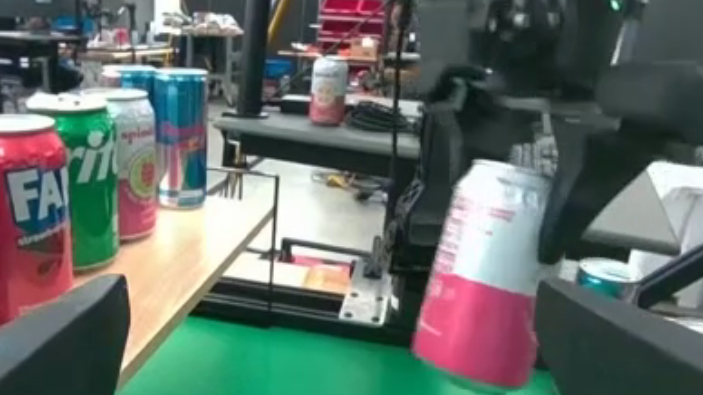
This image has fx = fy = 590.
I'd like to know the distance between point (323,182) and the can at (482,278). A rough figure will do. Answer: 3465 mm
Need to know if the can at (482,278) is further from the camera than point (136,69). (Y/N) Answer: N
Estimate depth: point (256,263). A rough figure will do. Answer: 764 mm
Can you estimate how far point (423,182) is from point (354,386)? A rough figure will do. Answer: 211 mm
Which of point (423,182) and point (334,6) is at the greater distance from the camera? Answer: Point (334,6)
Of point (323,182) and point (491,294), which sits deeper in the scene? Answer: Point (323,182)
